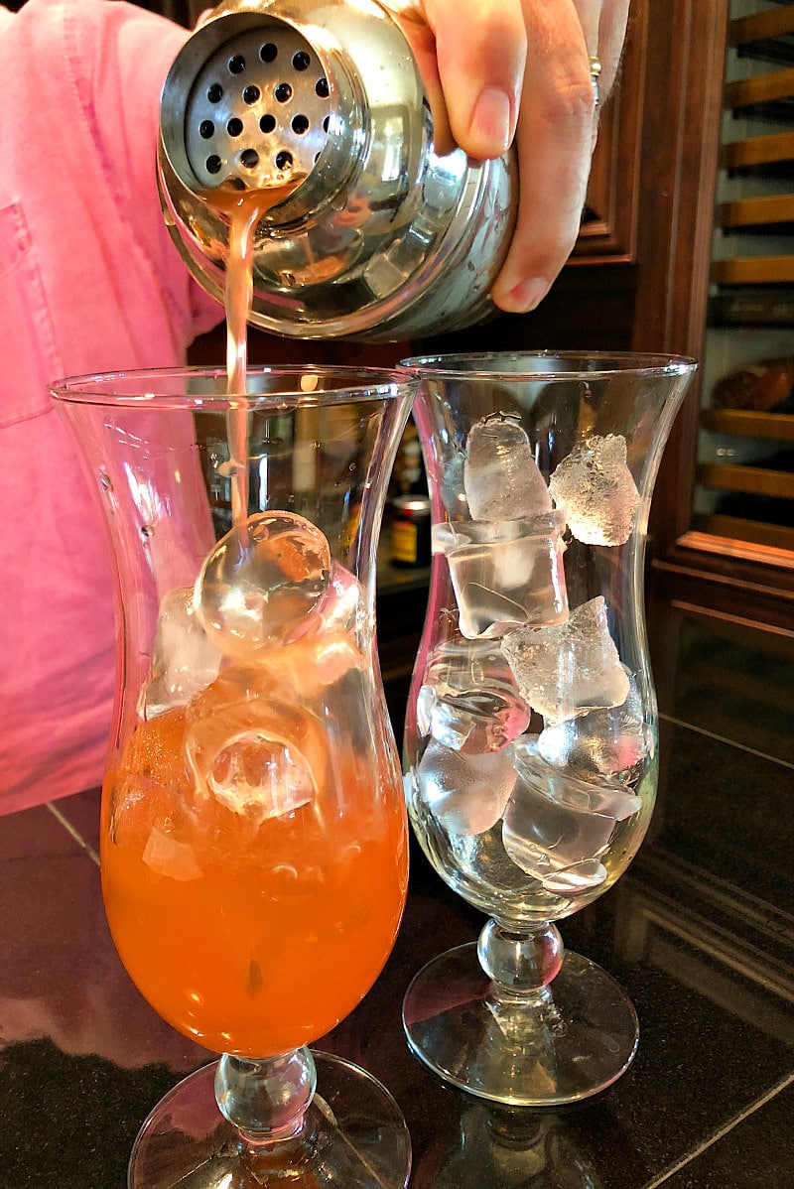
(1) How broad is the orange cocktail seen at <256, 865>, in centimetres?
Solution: 6.8
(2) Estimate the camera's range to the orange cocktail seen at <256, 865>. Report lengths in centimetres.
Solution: 29.8
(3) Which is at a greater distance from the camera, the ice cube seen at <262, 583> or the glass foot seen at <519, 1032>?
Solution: glass foot
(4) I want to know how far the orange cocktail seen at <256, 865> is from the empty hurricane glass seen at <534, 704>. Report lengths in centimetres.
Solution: 8.6
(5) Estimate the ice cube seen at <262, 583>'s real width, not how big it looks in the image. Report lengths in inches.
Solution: 1.0
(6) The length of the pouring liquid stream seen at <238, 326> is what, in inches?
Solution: 3.2
